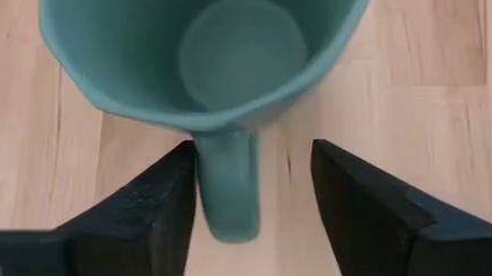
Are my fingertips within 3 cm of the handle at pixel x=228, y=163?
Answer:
Yep
